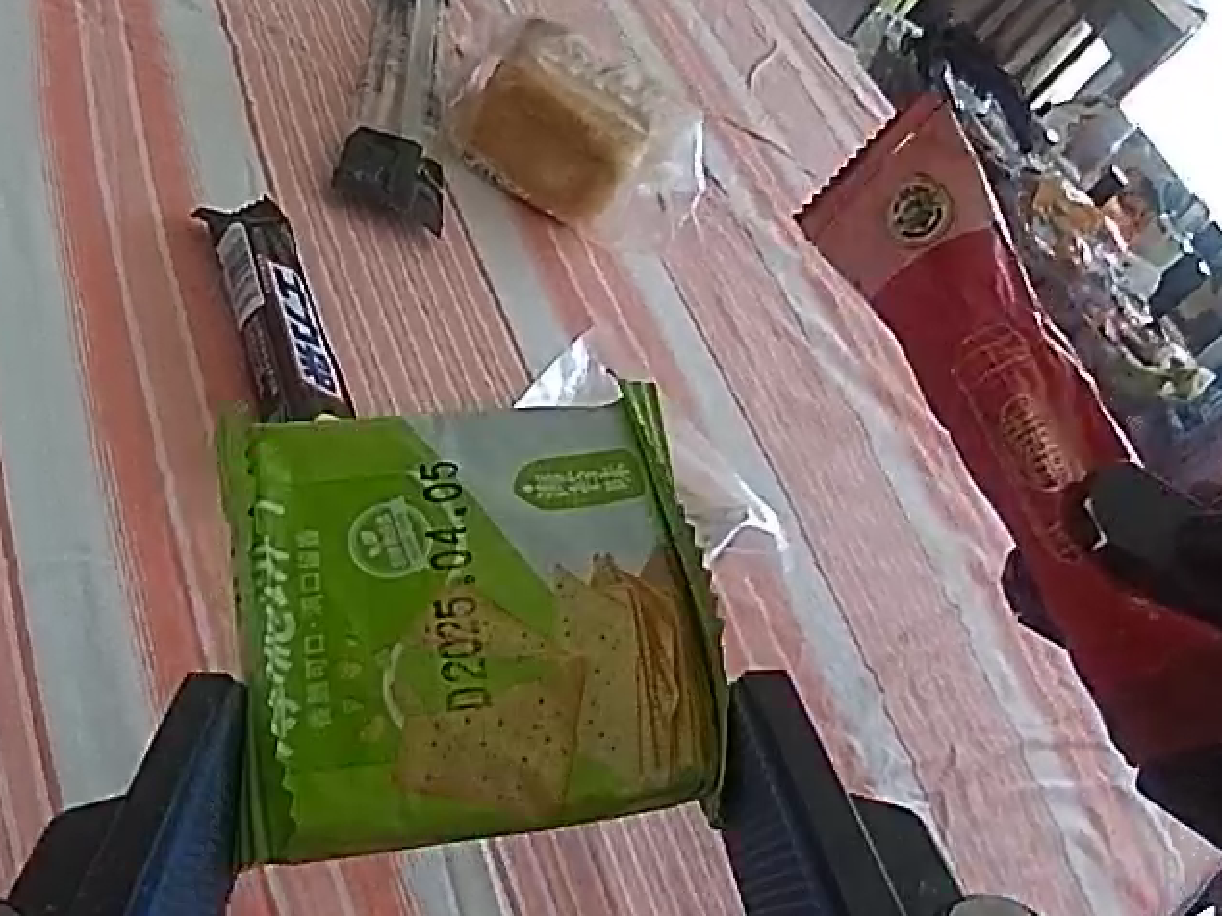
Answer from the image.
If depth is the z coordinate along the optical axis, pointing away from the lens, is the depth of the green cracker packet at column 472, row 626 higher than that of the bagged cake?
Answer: no
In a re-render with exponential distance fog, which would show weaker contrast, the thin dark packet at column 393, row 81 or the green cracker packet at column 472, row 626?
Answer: the thin dark packet
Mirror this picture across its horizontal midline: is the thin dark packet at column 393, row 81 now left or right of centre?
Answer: left
